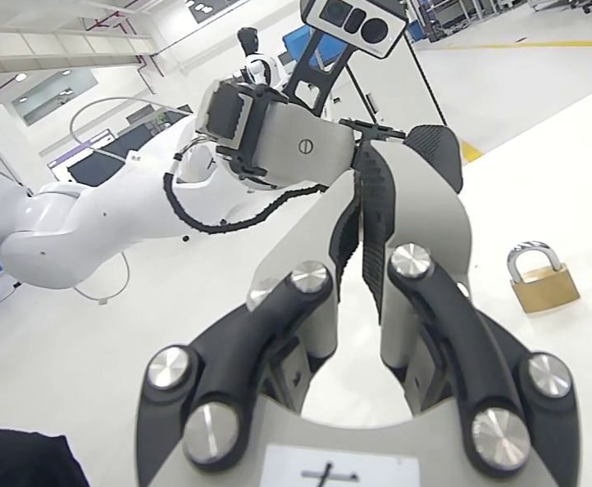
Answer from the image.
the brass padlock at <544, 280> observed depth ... 30.3 cm
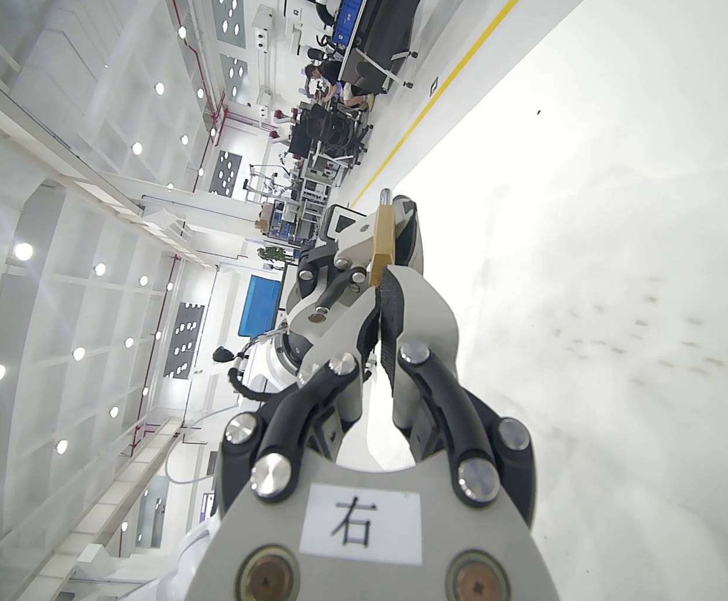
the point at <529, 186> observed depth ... 28.4 cm
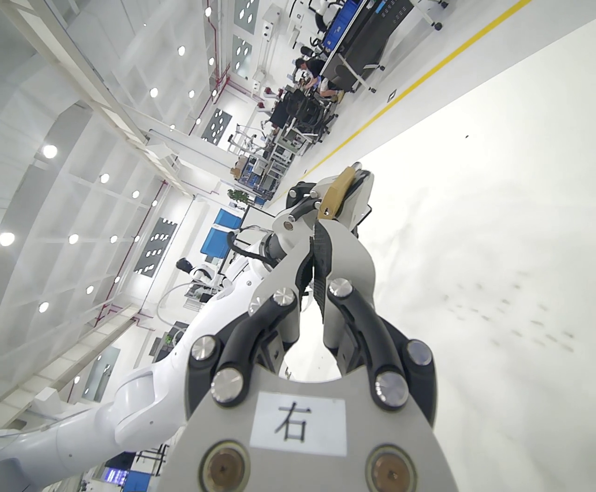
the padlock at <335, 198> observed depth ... 21.8 cm
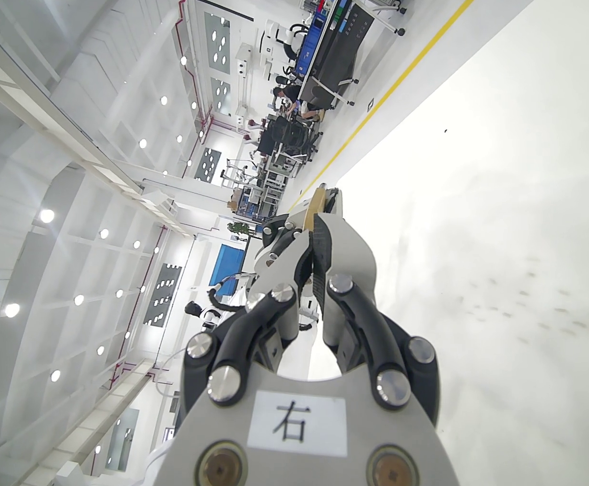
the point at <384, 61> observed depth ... 256.2 cm
